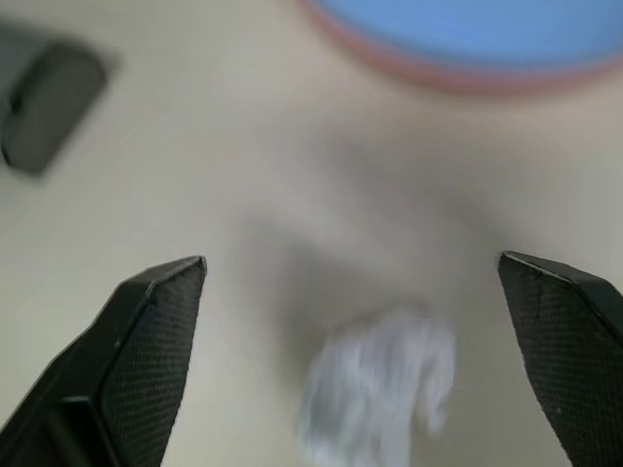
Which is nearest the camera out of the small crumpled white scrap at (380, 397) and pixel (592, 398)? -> pixel (592, 398)
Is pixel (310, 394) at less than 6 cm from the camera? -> no
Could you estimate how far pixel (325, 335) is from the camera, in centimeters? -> 14.7 cm
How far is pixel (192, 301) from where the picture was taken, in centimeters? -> 9.3 cm
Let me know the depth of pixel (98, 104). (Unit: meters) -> 0.196 m
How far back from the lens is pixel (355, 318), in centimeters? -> 14.9 cm
